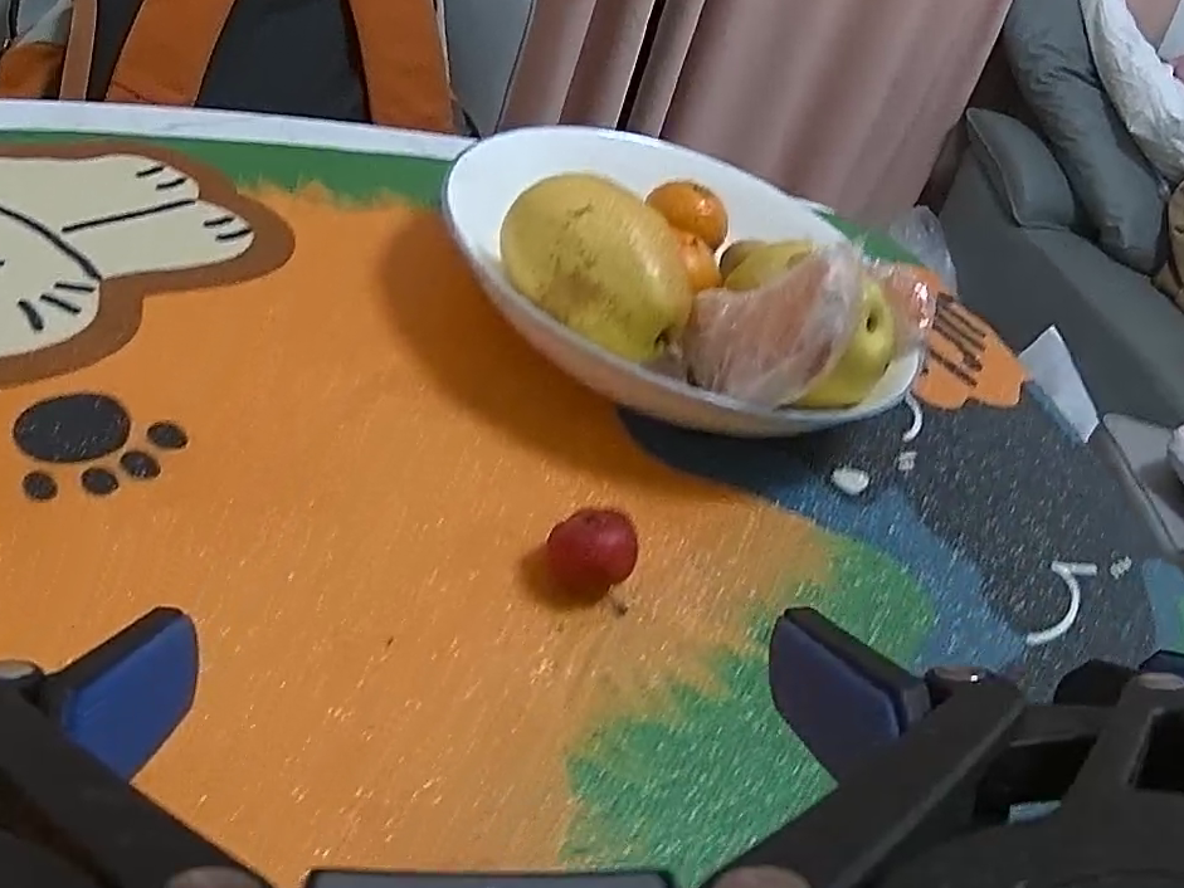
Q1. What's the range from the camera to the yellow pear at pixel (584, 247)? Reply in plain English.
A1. The distance from the camera to the yellow pear at pixel (584, 247) is 12.0 inches.

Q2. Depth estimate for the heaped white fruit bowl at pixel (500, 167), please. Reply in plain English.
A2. Measured from the camera, the heaped white fruit bowl at pixel (500, 167) is 15.3 inches away.

